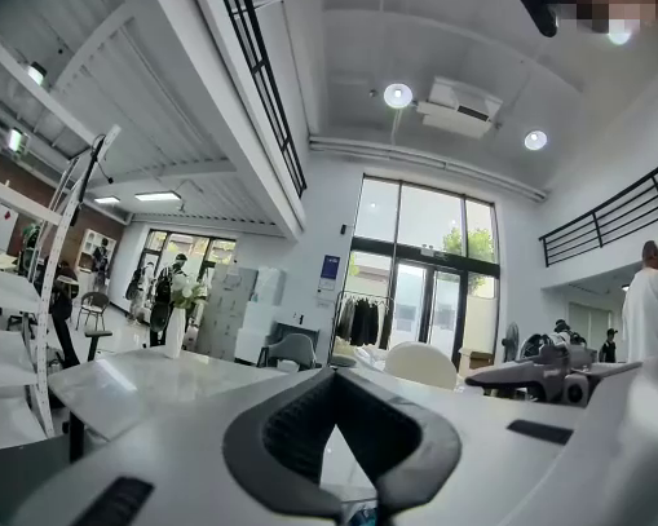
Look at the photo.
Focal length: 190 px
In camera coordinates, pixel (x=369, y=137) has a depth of 15 feet.
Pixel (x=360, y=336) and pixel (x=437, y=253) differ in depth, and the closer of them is pixel (x=360, y=336).
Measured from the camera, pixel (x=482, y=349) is 11 feet away.
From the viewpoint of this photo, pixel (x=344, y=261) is 13 feet away.
